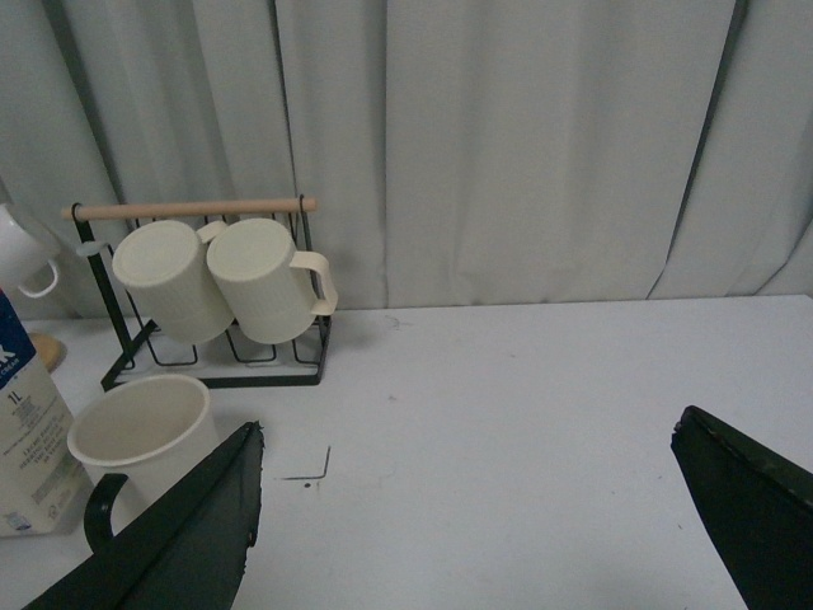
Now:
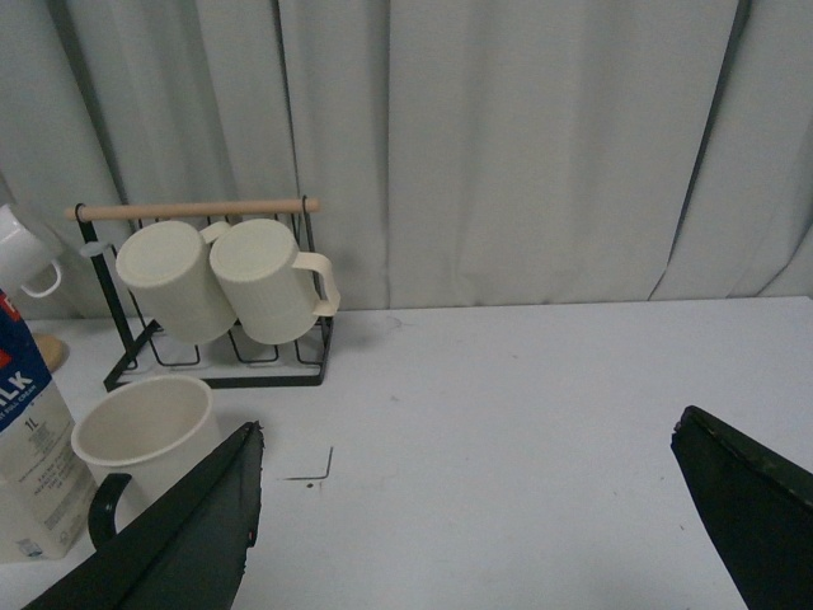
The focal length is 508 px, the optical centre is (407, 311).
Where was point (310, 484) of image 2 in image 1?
[308, 484]
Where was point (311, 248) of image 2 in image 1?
[309, 247]
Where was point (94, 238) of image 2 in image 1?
[91, 238]
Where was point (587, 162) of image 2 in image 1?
[585, 160]
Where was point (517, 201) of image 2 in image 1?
[515, 200]
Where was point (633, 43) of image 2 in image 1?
[630, 42]
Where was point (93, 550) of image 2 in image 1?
[90, 553]
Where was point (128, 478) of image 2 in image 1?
[125, 478]
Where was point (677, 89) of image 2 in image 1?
[675, 87]
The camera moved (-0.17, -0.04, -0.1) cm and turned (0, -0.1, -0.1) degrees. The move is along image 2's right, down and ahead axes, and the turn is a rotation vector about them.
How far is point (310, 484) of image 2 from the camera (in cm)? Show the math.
Match in image 1: (308, 484)
Lens distortion: small
Corrected for the turn = (308, 484) rotated by (0, 0.1, 0.1) degrees = (309, 484)
Disparity in x = 309 - 310 = -1 px, too small to triangulate
Depth: about 41.5 cm
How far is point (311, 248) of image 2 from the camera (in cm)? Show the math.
Match in image 1: (309, 247)
Lens distortion: small
Corrected for the turn = (309, 247) rotated by (0, 0.1, 0.1) degrees = (310, 247)
Disparity in x = 310 - 311 = -1 px, too small to triangulate
Depth: about 50.7 cm
